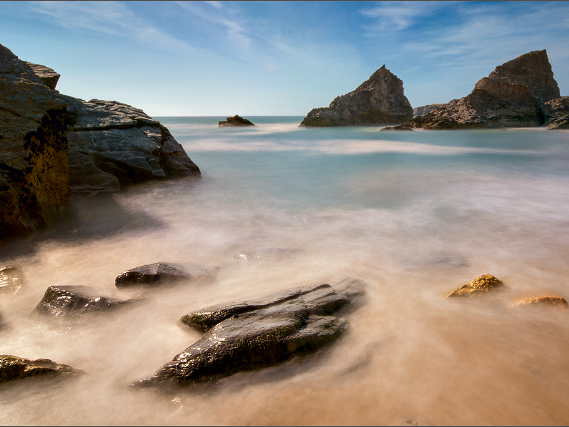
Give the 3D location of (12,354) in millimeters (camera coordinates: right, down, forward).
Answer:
(-1955, 1010, 2351)

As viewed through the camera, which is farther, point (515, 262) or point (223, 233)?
point (223, 233)

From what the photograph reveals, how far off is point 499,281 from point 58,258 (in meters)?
4.79

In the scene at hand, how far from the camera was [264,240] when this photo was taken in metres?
4.72

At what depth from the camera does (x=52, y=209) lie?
500 cm

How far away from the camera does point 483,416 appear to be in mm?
1809

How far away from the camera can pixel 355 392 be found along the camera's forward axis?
1.99 meters

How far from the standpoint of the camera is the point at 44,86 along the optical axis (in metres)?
5.22

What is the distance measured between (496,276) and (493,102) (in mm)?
43240

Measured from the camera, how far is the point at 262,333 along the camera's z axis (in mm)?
2260

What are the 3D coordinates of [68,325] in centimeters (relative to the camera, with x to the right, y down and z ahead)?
(-174, 90, 264)

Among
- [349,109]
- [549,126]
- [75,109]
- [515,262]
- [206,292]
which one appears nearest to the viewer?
[206,292]

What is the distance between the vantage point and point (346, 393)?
6.48 feet

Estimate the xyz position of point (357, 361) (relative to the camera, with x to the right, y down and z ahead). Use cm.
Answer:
(49, 99, 223)

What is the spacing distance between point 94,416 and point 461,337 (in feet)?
8.03

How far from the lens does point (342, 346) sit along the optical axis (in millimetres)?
2361

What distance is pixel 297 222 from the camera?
18.0ft

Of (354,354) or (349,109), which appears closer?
(354,354)

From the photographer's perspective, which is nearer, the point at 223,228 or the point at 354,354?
the point at 354,354

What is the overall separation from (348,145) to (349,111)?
3169 cm

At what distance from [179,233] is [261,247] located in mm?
1344

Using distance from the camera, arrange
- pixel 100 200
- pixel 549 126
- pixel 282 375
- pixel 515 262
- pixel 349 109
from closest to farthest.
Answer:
pixel 282 375
pixel 515 262
pixel 100 200
pixel 549 126
pixel 349 109

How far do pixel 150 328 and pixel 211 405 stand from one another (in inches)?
39.8
